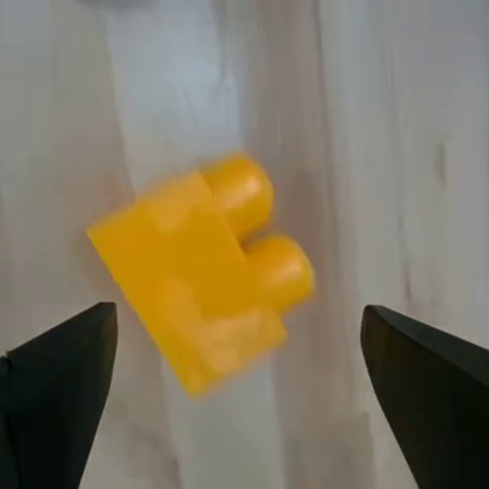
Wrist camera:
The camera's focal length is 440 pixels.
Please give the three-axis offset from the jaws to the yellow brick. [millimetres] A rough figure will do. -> left by 10, up by 2, forward by 28
